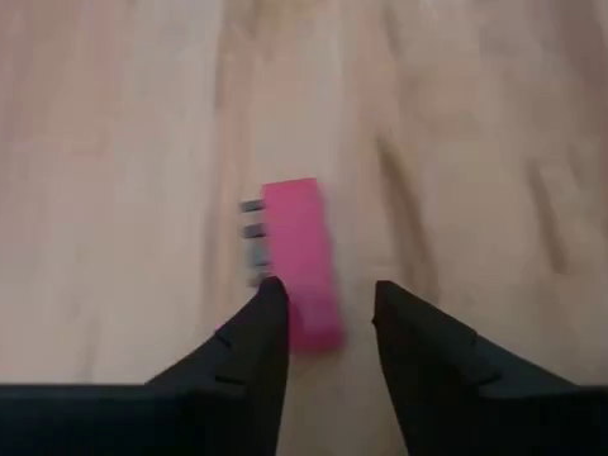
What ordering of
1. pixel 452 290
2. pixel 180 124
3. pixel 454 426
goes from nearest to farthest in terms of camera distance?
pixel 454 426
pixel 452 290
pixel 180 124

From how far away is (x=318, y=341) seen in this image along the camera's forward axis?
114mm

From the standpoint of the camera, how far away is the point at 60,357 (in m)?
0.125

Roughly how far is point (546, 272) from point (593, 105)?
0.186ft

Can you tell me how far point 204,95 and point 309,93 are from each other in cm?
3.8

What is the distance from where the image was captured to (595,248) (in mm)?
115

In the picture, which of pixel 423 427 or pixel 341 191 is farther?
pixel 341 191

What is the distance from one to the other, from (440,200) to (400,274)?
0.026m

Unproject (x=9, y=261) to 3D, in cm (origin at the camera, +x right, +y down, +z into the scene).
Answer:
(-10.0, 1.1, 13.7)

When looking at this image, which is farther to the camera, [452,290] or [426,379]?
[452,290]

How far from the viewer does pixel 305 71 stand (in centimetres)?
14.4

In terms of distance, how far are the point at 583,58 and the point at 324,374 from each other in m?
0.129

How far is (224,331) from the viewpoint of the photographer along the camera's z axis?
75 mm

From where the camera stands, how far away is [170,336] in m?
0.122

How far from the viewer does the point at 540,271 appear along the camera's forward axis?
11.5 cm

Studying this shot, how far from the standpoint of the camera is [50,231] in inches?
5.45

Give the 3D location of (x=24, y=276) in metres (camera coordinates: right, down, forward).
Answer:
(-0.093, 0.016, 0.135)

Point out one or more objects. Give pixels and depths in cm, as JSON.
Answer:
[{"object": "pink bit holder", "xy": [309, 259], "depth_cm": 12.1}, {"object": "counter", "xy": [81, 190], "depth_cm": 14.2}]
